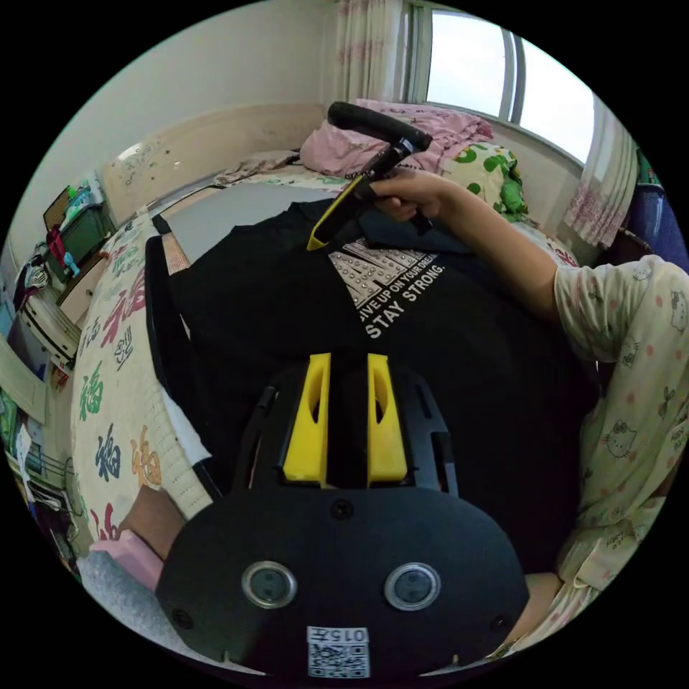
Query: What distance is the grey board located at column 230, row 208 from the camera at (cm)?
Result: Roughly 62.1 centimeters from the viewpoint.
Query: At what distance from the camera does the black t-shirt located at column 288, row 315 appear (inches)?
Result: 10.8 inches from the camera.
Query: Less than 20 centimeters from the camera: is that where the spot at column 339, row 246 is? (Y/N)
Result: N
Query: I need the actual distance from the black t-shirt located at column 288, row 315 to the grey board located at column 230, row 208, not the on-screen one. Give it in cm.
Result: Straight line: 75.7 centimeters.
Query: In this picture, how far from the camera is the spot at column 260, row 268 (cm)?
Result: I'd say 33.3 centimeters.
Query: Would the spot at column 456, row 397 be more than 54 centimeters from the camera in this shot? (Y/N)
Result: N
